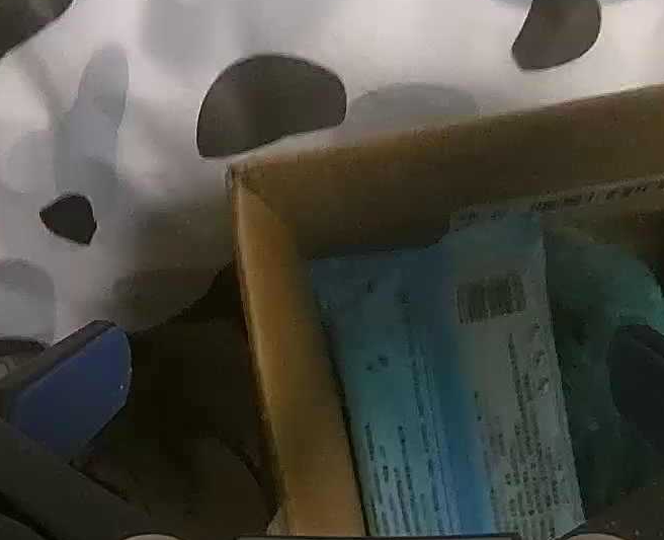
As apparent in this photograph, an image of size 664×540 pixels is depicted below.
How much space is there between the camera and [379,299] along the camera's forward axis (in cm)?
25.3

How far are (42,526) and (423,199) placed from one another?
0.590 feet

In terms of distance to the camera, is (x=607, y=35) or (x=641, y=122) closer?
(x=641, y=122)

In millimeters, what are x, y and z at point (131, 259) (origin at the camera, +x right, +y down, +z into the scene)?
(-76, -3, 279)

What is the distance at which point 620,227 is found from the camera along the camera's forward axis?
28.0 cm

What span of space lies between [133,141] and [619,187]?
16.8 centimetres

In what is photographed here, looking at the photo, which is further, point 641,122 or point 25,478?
point 641,122

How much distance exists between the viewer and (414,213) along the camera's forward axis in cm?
24.2

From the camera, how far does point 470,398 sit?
236 millimetres

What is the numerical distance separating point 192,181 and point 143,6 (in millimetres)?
62

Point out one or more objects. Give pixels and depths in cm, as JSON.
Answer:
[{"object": "blue wipes pack", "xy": [460, 365], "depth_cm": 23.8}, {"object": "cardboard box", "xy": [277, 294], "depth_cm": 21.2}]

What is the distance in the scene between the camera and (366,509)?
0.812 ft

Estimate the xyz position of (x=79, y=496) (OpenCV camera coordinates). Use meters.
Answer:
(-0.027, 0.025, 0.075)

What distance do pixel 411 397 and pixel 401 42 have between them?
117 mm

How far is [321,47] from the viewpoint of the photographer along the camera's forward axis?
23.7cm

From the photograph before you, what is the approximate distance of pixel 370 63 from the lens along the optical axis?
0.239 meters

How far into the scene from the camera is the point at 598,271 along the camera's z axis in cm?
24.9

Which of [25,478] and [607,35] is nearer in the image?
[25,478]
